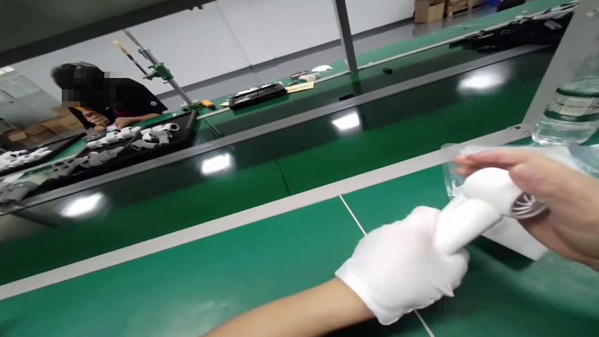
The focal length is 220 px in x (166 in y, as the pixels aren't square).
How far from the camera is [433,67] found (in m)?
0.923

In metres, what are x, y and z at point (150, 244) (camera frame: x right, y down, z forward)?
(-0.252, 0.170, 0.388)

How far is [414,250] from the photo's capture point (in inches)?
7.10

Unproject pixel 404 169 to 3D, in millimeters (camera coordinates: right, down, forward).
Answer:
(193, 3, 404)

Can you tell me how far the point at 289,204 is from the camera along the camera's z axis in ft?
1.315

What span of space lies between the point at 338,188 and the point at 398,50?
137.3 centimetres

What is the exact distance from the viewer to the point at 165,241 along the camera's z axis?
15.37 inches

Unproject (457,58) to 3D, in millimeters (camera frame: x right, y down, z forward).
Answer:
(707, -650, 950)

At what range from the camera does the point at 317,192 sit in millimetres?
415

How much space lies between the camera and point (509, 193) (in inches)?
6.50

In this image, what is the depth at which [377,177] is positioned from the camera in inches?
16.03

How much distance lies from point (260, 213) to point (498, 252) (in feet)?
1.078

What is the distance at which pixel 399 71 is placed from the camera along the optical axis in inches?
37.49

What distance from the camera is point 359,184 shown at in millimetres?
405

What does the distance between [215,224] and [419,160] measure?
1.321 ft
